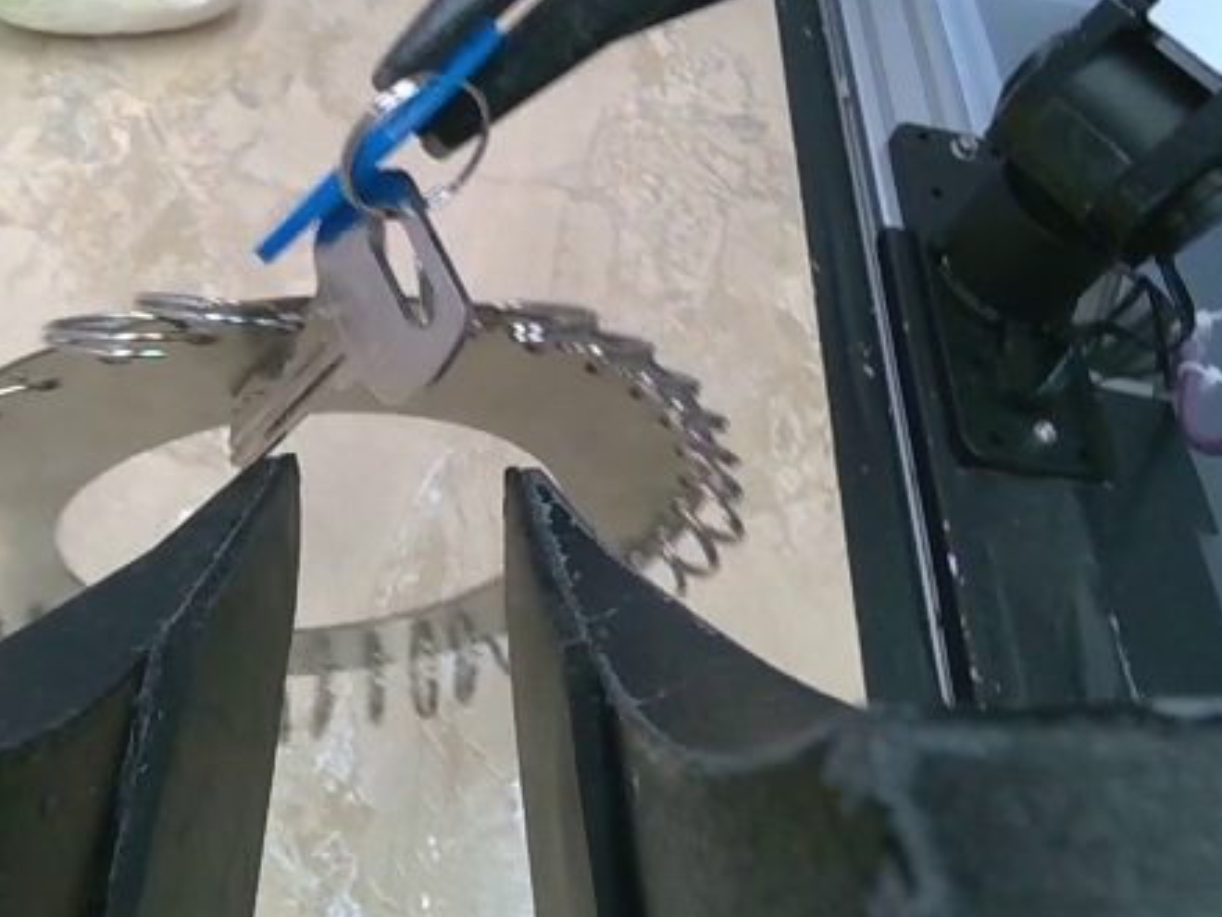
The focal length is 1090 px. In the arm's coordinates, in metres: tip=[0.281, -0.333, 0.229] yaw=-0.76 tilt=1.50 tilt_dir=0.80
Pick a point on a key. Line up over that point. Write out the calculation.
Key: at (431, 326)
Going straight down, the gripper lands at: (313, 835)
Gap right in the image ≈ 0.000 m
Gap up in the image ≈ 0.007 m
Image right, in the arm's axes = (cos(yaw), sin(yaw)) = (cos(-0.76), sin(-0.76)) = (0.725, -0.689)
Image up, in the arm's axes = (-sin(yaw), cos(yaw)) = (0.689, 0.725)
Move = gap right × image right + gap up × image up = 0.000 × (0.725, -0.689) + 0.007 × (0.689, 0.725) = (0.005, 0.005) m
Target = tip + move = (0.281, -0.333) + (0.005, 0.005) = (0.286, -0.328) m
Distance to move = √(0.005² + 0.005²) = 0.007 m
Lined up before moving (within 0.02 m)? 0.007 < 0.02, so yes
